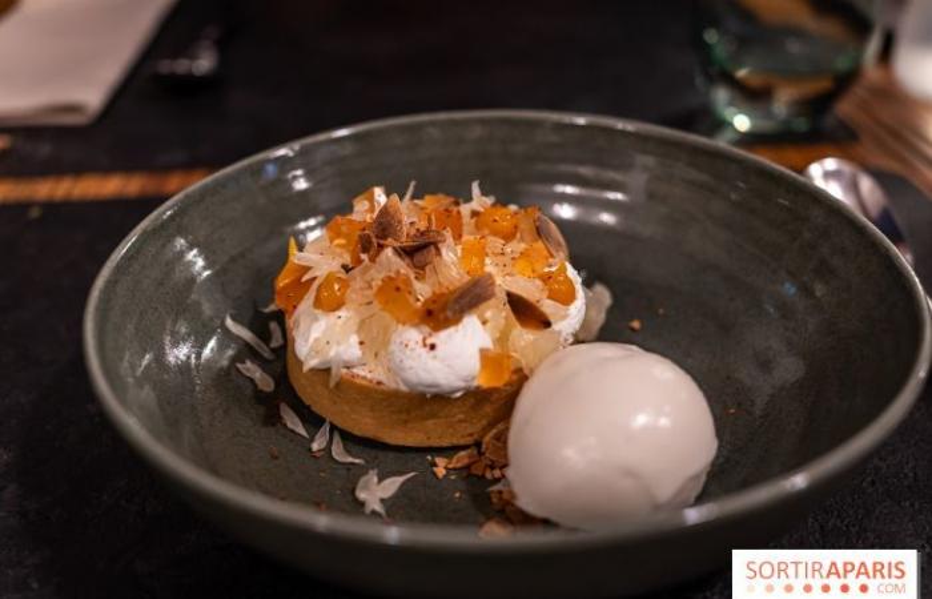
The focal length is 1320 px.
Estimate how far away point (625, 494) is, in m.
0.297
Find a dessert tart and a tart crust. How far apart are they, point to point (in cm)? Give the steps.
Dessert tart: pixel (426, 314), depth ≈ 32.5 cm
Tart crust: pixel (402, 407), depth ≈ 33.4 cm
Difference across the image ≈ 2.5 cm
Depth difference = 33.4 − 32.5 = 0.9 cm
Distance = √(difference across the image² + depth difference²) = √(2.5² + 0.9²) = 2.7 cm
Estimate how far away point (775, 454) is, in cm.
32.4
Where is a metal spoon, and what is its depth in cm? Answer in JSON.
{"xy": [859, 196], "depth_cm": 42.2}
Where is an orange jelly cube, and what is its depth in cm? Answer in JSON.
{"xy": [290, 282], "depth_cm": 34.8}
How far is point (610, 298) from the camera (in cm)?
39.0
